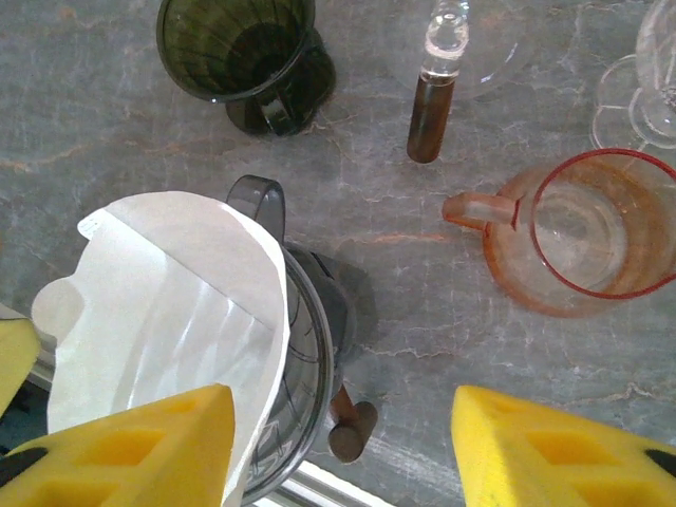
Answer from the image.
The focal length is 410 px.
Q: If the brown handle at column 431, row 100 rolls and bumps the dark green dripper at column 238, row 48, does the dark green dripper at column 238, row 48 get pushed left or right as the camera sees it?
A: left
Q: If y coordinates were measured upward from the bottom edge of the photo, which of the dark green dripper at column 238, row 48 or the orange-pink dripper at column 592, row 232 would have the larger y?
A: the dark green dripper
Q: Would a gripper moving from the white paper coffee filter at column 169, row 306 to the brown handle at column 431, row 100 need to go leftward in the frame?
A: no
Q: If the dark green dripper at column 238, row 48 were turned to face away from the brown peg at column 349, row 423, which way would it face in the image, right or left?
A: left
Q: Would moving the brown peg at column 349, row 423 rightward in the camera view bring it horizontally closer to the orange-pink dripper at column 592, row 232?
A: yes
Q: A curtain is raised over the photo from its bottom edge. Which of the dark green dripper at column 238, row 48 or the brown peg at column 349, row 423 gets covered first?
A: the brown peg
